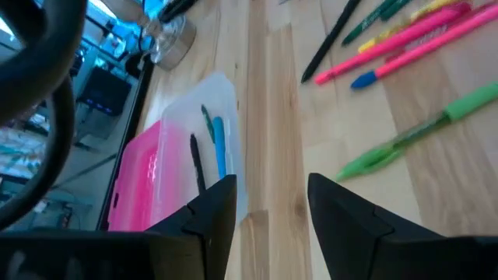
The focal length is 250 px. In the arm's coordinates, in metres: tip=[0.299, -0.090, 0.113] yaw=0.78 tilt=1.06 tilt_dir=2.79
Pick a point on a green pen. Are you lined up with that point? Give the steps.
Green pen: pixel (412, 136)
Going straight down, the gripper lands at: (361, 235)
Gap right in the picture ≈ 0.056 m
Gap up in the picture ≈ 0.065 m
Picture right, in the arm's axes = (cos(yaw), sin(yaw)) = (cos(0.78), sin(0.78)) = (0.711, 0.703)
Picture up, in the arm's axes = (-sin(yaw), cos(yaw)) = (-0.703, 0.711)
Move = gap right · picture right + gap up · picture up = 0.056 · (0.711, 0.703) + 0.065 · (-0.703, 0.711) = (-0.006, 0.086) m
New position = tip + move = (0.299, -0.090) + (-0.006, 0.086) = (0.293, -0.004) m
Length of the move = √((-0.006)² + 0.086²) = 0.086 m
Lined up (within 0.02 m)? 0.086 ≥ 0.02, so no
